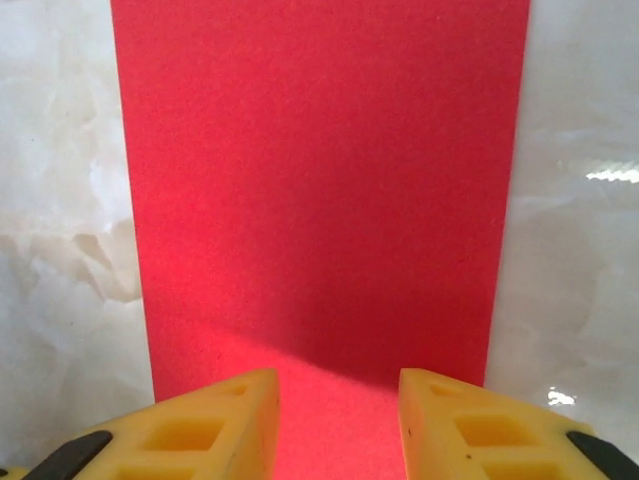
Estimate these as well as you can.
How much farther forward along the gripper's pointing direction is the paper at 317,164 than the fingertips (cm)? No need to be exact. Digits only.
2
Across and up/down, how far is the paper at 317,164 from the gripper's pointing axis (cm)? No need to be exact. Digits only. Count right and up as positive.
[-1, 5]
